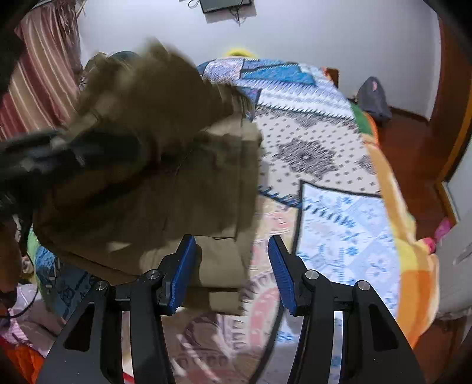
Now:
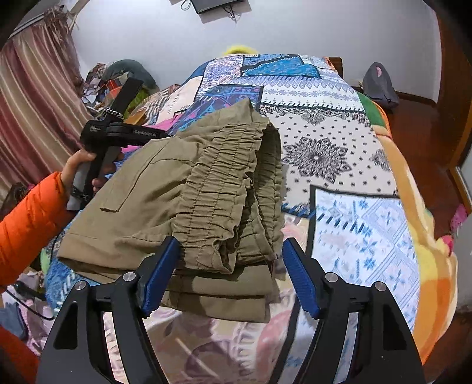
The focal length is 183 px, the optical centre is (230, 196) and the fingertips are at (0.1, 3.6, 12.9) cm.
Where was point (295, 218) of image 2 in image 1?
[285, 206]
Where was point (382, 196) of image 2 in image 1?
[366, 195]
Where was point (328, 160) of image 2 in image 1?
[317, 160]
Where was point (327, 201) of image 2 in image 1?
[314, 195]
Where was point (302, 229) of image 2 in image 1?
[290, 216]
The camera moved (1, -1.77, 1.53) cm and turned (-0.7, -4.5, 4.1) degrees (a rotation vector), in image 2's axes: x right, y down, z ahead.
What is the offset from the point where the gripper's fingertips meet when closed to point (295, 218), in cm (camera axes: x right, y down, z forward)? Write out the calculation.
In image 1: (285, 206)
Lens distortion: small
Without the rotation = (285, 206) rotated by (0.7, 4.5, -4.1) degrees = (302, 199)
Shift in y = 199 − 218 = -19 px
Pixels from centre = 199 − 196 = 3 px
Depth = (focal length × move down − pixels from centre × move ahead) ÷ shift = (183 × (-1.77) − 3 × 1.53) ÷ (-19) = (-323.91 − 4.59) ÷ (-19) = -328.5 ÷ (-19) = 17.3 cm
Right of the camera ≈ 6.5 cm
Down from the camera ≈ 2.2 cm
Offset = (right, down, depth) − fingertips = (6.5, 2.2, 17.3) − (0.1, 3.6, 12.9) = (6.4, -1.4, 4.4) cm
If I closed now, would that point be between the fingertips? no
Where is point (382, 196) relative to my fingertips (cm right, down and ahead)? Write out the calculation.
In image 1: (366, 195)
Lens distortion: too large to triangulate
Depth ≈ 16.7 cm
Right of the camera ≈ 18.8 cm
Down from the camera ≈ 0.0 cm
Offset = (right, down, depth) − fingertips = (18.8, 0.0, 16.7) − (0.1, 3.6, 12.9) = (18.7, -3.6, 3.8) cm
If I closed now, would that point be between the fingertips? no
